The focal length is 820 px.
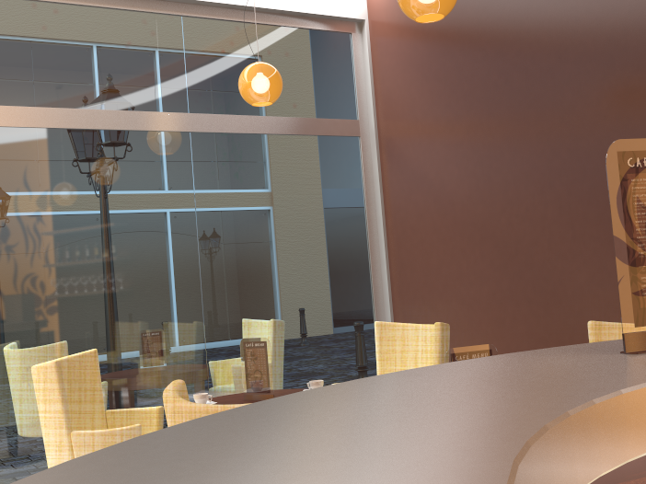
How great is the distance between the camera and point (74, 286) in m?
5.64

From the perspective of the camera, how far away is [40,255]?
18.2 ft

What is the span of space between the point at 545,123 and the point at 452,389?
4.32 meters

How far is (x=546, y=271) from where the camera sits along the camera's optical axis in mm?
5344

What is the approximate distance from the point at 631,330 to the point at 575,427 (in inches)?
24.8

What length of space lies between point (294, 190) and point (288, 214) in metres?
0.21

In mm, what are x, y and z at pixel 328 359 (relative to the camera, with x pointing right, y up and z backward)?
(41, -951, -6623)

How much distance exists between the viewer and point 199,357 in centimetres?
606

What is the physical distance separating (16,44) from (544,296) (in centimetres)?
395

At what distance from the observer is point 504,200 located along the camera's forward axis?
223 inches

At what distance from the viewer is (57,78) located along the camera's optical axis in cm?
570

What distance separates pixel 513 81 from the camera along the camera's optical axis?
5525mm

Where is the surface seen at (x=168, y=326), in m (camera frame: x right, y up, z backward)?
(-1.13, -0.62, -5.96)

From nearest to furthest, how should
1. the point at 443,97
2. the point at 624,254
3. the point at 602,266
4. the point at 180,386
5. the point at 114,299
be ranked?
the point at 624,254
the point at 180,386
the point at 602,266
the point at 114,299
the point at 443,97

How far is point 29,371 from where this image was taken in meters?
5.44

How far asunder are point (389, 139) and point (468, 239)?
50.1 inches

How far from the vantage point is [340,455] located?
0.86 meters

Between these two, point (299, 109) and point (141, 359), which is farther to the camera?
point (299, 109)

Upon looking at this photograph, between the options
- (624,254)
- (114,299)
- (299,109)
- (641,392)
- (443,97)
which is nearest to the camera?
(641,392)

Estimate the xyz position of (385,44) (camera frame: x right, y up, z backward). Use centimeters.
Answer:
(52, 165, -681)

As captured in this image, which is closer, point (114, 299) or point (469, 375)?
point (469, 375)

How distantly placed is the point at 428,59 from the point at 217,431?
5606mm

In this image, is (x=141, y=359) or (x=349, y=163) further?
(x=349, y=163)
